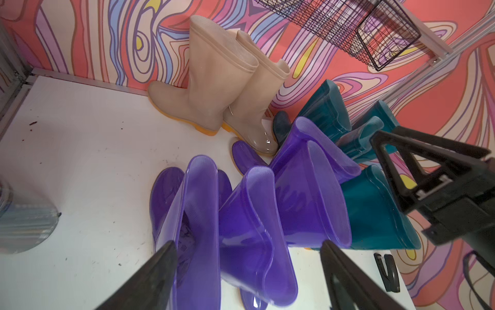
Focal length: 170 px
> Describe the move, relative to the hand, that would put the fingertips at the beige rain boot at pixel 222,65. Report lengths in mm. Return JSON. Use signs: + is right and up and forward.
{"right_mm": -55, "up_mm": 77, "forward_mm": 350}
